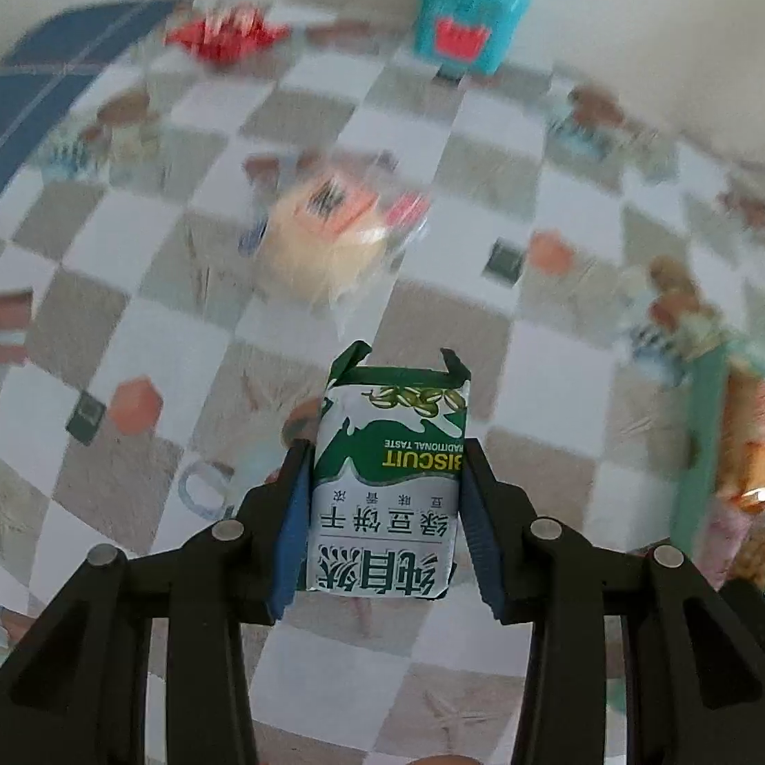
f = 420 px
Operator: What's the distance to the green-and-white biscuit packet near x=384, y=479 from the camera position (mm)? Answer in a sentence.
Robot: In this image, the depth of the green-and-white biscuit packet near x=384, y=479 is roughly 104 millimetres.
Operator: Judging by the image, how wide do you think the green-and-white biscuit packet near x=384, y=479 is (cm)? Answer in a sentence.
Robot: The green-and-white biscuit packet near x=384, y=479 is roughly 3.8 centimetres across.
